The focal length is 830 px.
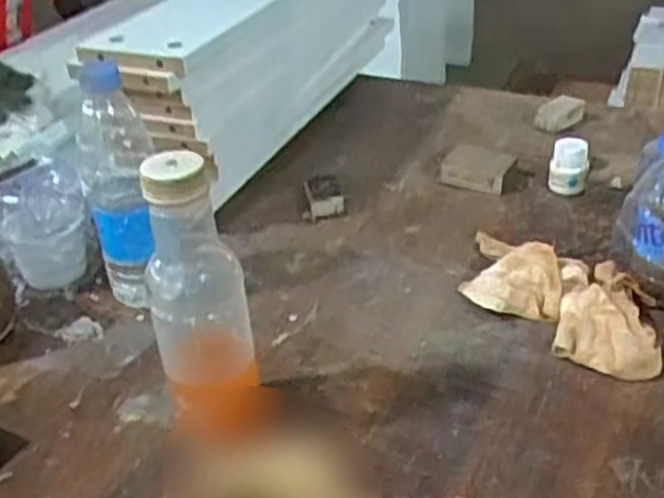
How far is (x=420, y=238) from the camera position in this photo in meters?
0.789

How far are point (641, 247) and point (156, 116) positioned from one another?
43.9cm

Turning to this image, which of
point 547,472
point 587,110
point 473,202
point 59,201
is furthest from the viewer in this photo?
point 587,110

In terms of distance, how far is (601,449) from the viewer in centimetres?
55.1

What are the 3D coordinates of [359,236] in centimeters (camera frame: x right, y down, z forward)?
(2.7, -1.2, 79.5)

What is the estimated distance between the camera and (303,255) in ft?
2.539

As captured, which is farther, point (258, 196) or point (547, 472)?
point (258, 196)

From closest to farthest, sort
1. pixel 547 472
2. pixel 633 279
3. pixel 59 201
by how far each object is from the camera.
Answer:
pixel 547 472 < pixel 633 279 < pixel 59 201

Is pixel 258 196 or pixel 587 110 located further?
pixel 587 110

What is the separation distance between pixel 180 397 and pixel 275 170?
0.370 metres

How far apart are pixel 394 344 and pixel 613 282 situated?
0.181 meters

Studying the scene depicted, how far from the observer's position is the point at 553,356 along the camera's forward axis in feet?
2.050

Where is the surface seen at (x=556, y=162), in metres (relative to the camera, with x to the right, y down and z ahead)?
(0.228, -0.088, 0.835)

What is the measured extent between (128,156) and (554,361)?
1.217ft

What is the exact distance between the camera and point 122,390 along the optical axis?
0.628 metres

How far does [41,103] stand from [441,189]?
421mm

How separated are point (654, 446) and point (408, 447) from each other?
0.545 ft

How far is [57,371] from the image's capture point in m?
0.655

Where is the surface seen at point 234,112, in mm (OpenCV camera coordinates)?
(-99, -139, 851)

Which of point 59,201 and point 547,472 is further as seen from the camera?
point 59,201

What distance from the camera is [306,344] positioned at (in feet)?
2.180

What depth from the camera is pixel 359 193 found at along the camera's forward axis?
2.849 feet

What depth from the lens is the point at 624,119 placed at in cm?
96.2
